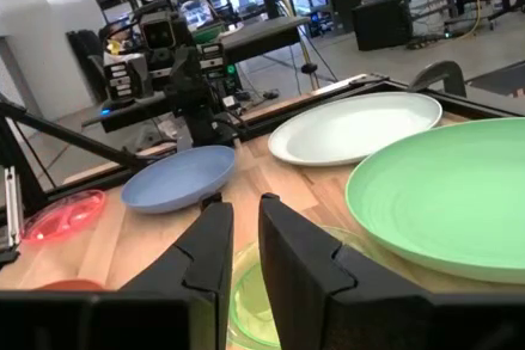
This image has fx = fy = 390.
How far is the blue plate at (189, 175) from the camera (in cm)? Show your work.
Actual size: about 18.6 cm
Edges: (122, 199), (233, 162)
Apparent size = sqrt((233 - 122)^2 + (199 - 162)^2) = 117 px
Depth = focal length * actual size / apparent size = 390 * 18.6 / 117 = 62.0 cm
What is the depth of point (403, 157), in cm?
46.0
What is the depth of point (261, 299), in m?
0.348
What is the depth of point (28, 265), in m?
0.569
